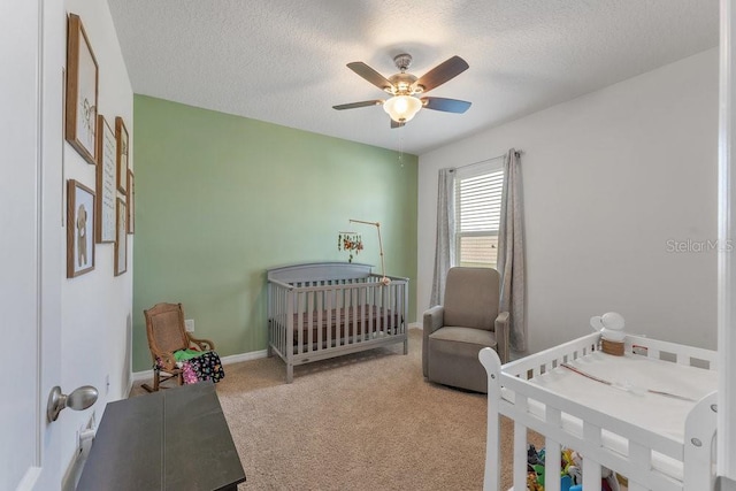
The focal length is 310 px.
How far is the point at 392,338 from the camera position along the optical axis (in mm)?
3283

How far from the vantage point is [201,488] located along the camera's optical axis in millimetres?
732

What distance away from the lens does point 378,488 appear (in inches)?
60.4

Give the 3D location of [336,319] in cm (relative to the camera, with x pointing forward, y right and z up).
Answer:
(298, -31, -72)

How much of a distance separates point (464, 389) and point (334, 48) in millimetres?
2711

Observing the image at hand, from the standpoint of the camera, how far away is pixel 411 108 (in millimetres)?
1982

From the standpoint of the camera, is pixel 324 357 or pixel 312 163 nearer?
pixel 324 357

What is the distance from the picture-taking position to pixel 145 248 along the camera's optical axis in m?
2.68

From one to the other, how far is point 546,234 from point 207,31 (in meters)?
3.08

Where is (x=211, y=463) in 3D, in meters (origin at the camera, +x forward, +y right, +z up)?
(0.81, -0.41, -0.57)

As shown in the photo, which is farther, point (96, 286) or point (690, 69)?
point (690, 69)

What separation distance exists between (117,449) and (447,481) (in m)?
1.47

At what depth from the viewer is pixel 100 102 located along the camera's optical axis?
1.48 metres

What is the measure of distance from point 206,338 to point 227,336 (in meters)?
0.18

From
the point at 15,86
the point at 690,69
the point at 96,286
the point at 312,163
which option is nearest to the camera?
the point at 15,86

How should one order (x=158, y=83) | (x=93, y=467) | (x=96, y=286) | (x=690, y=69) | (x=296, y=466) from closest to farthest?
1. (x=93, y=467)
2. (x=96, y=286)
3. (x=296, y=466)
4. (x=690, y=69)
5. (x=158, y=83)

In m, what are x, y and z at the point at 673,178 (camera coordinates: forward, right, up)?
(2.15, 2.14, 0.47)

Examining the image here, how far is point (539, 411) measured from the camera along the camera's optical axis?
3.68ft

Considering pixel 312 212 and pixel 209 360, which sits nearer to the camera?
pixel 209 360

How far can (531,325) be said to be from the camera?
117 inches

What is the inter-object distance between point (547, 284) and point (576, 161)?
1.12m

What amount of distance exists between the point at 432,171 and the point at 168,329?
3469mm

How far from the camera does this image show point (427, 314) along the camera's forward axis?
110 inches
